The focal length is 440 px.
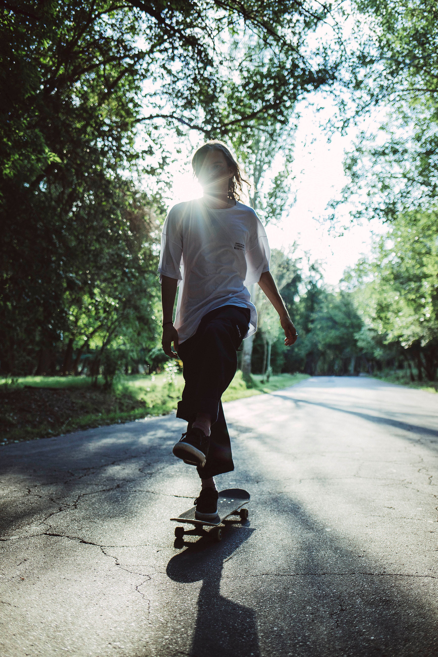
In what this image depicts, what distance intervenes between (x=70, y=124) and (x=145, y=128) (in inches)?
78.2

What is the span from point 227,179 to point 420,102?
50.2ft

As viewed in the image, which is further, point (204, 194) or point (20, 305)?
point (20, 305)

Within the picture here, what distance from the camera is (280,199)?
58.7ft

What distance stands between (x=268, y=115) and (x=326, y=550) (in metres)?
8.07

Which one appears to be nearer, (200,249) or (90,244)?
(200,249)

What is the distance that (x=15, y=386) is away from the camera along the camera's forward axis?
10.6m

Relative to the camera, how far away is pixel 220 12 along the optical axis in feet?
24.5

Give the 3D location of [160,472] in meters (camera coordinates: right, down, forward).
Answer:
(-0.56, 1.37, 4.19)

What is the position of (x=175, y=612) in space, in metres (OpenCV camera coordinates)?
(-0.17, 1.12, 1.73)

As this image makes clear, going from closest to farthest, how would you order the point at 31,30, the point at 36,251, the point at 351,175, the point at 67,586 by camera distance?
the point at 67,586 < the point at 31,30 < the point at 36,251 < the point at 351,175

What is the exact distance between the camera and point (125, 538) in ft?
8.25

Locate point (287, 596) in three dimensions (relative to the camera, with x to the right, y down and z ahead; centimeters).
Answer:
(29, 115, 187)

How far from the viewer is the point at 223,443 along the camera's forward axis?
270cm

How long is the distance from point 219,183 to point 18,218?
587cm

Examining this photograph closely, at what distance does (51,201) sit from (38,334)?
8.58 ft

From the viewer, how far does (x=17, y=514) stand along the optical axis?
2.87 metres

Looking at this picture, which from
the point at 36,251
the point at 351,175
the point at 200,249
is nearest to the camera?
the point at 200,249

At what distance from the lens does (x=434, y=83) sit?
540 inches

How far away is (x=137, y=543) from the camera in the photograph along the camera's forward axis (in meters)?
2.45

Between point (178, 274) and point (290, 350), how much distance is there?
50.0 meters

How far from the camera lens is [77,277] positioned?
9.24 metres

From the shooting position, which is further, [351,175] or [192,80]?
[351,175]
